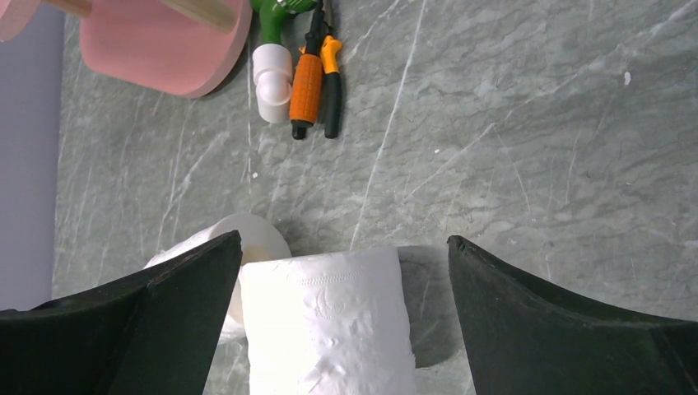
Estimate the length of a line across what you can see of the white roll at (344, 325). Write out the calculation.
Real size ≈ 10.8 cm
Edge pixels: (247, 335), (407, 320)
Size in the image = √((407 − 247)² + (335 − 320)²) = 161 px
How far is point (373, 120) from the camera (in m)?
0.318
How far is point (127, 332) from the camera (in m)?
0.076
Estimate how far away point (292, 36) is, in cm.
37.3
